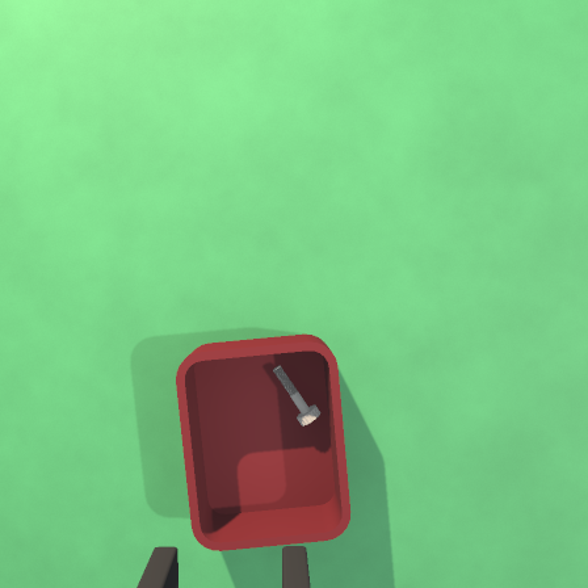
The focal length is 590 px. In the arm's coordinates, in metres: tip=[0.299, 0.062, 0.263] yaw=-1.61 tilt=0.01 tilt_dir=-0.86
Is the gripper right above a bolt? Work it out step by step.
Bolt: at (297, 399)
Going straight down, the gripper lands at: (259, 372)
Error right in the image ≈ 0.024 m
Error up in the image ≈ -0.016 m
Image right, in the arm's axes = (cos(yaw), sin(yaw)) = (cos(-1.61), sin(-1.61)) = (-0.039, -0.999)
Image up, in the arm's axes = (-sin(yaw), cos(yaw)) = (0.999, -0.039)
Move = error right · image right + error up · image up = 0.024 · (-0.039, -0.999) + (-0.016) · (0.999, -0.039) = (-0.017, -0.023) m
Target = tip + move = (0.299, 0.062) + (-0.017, -0.023) = (0.282, 0.039) m
Length of the move = √((-0.017)² + (-0.023)²) = 0.029 m
Lined up (within 0.02 m)? 0.029 ≥ 0.02, so no
